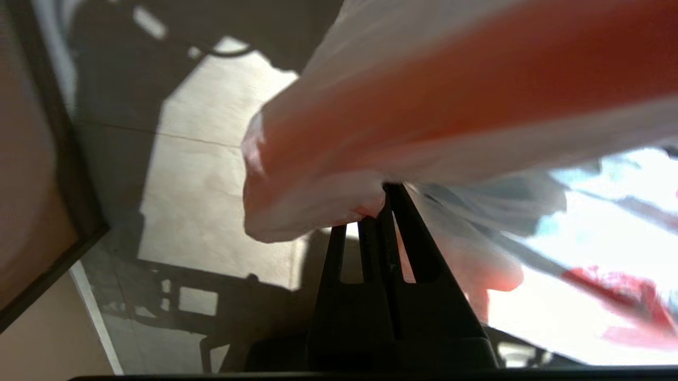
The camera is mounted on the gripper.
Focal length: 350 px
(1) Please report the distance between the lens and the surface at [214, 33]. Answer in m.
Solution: ~0.37 metres
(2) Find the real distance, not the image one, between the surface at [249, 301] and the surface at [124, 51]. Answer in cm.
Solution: ~42 centimetres
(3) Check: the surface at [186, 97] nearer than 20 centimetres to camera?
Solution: no
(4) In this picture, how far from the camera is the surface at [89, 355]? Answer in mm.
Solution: ~685 millimetres
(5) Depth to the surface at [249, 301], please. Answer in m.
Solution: ~0.60 metres
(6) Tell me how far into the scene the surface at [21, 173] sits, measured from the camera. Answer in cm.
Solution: ~41 centimetres
